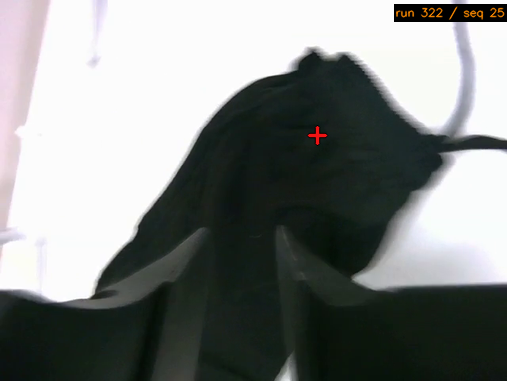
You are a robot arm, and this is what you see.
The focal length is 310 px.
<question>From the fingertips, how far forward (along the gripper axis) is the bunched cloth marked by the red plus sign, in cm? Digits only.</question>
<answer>10.8</answer>
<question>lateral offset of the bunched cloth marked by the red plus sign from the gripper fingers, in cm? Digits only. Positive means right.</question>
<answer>5.4</answer>
